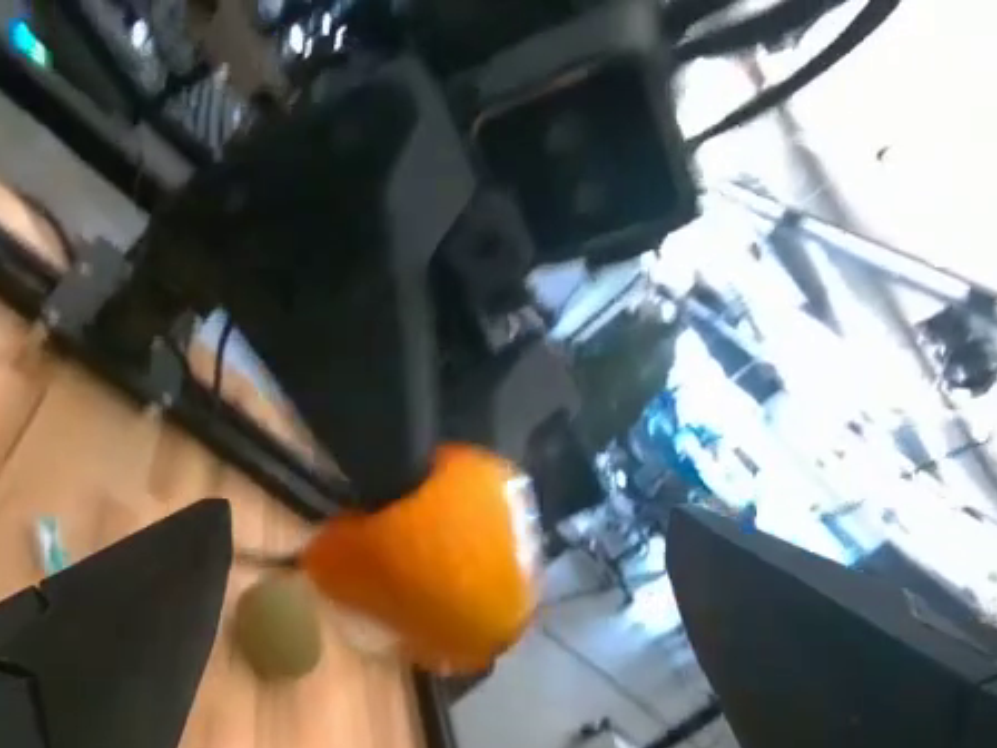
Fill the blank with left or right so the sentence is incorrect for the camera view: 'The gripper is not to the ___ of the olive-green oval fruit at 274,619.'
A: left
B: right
B: right
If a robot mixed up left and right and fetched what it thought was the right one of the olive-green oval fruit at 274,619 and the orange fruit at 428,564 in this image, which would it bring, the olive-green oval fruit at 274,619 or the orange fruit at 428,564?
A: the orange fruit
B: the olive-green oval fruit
B: the olive-green oval fruit
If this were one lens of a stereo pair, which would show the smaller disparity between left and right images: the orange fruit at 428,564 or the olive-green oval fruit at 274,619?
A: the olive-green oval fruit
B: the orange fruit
A: the olive-green oval fruit
